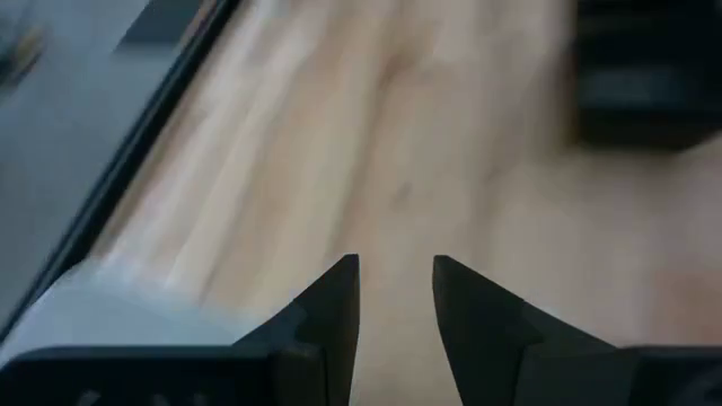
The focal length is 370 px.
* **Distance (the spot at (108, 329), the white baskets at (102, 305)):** 2.6 cm
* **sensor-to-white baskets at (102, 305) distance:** 33.2 cm
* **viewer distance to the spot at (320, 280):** 8.6 cm
